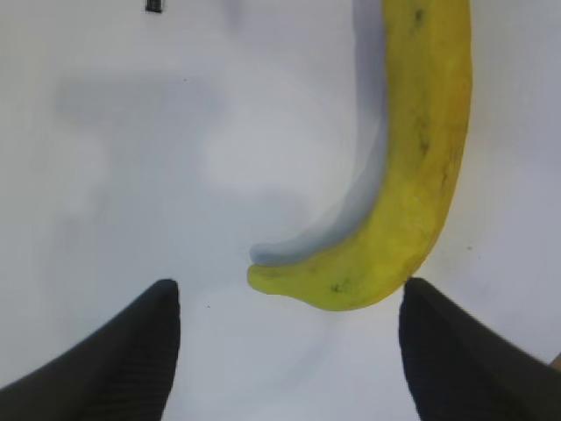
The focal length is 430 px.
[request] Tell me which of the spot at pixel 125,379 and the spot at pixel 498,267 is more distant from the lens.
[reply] It's the spot at pixel 498,267.
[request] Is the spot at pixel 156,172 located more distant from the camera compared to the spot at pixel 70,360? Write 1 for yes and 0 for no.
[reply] 1
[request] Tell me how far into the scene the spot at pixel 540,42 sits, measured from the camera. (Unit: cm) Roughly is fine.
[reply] 18 cm.
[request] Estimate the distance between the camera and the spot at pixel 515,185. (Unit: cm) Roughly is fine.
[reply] Looks like 21 cm.
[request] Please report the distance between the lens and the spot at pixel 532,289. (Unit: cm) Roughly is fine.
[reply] About 22 cm from the camera.
